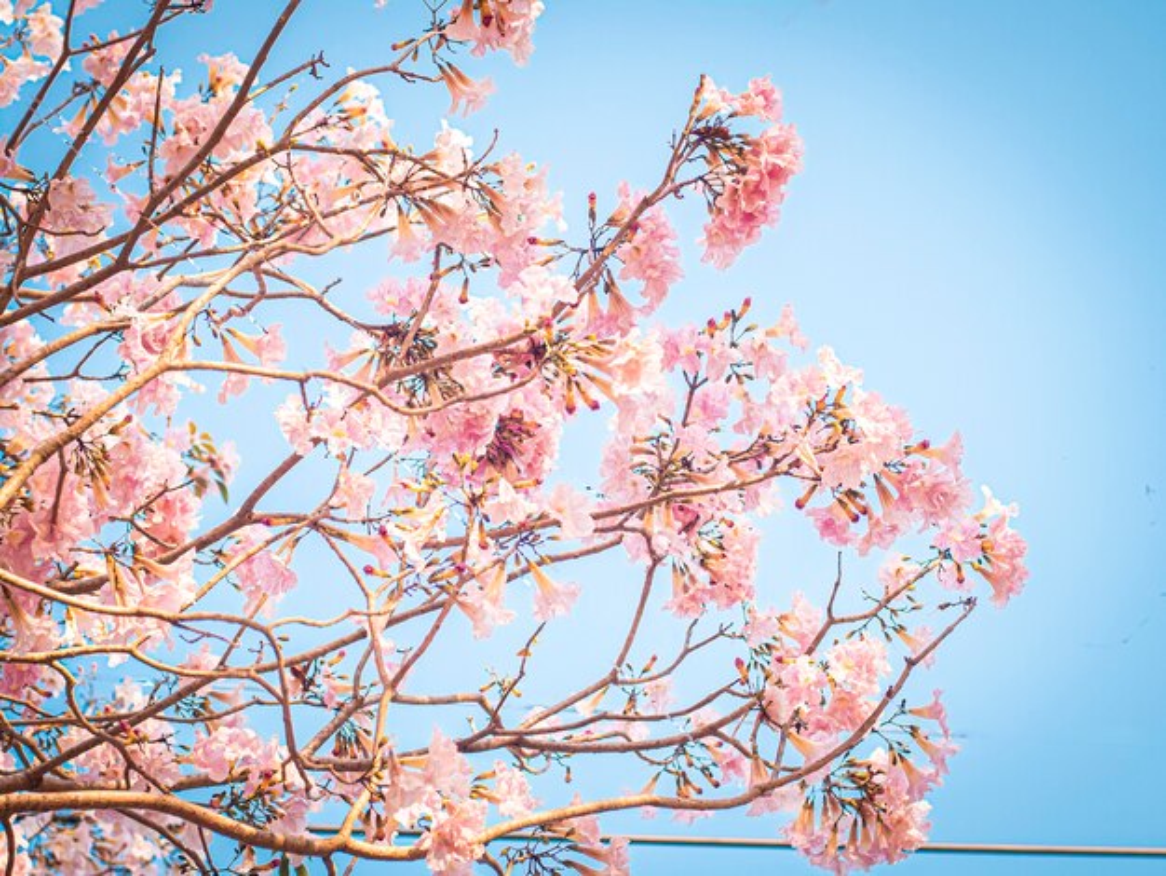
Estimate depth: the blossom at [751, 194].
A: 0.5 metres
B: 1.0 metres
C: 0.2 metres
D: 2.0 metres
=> D
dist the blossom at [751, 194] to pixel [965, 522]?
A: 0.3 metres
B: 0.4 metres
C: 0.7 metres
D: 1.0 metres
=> B
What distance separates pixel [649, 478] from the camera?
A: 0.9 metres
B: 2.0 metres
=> B
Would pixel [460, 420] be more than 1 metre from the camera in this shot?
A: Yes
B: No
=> A
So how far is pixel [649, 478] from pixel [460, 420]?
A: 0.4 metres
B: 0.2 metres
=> B
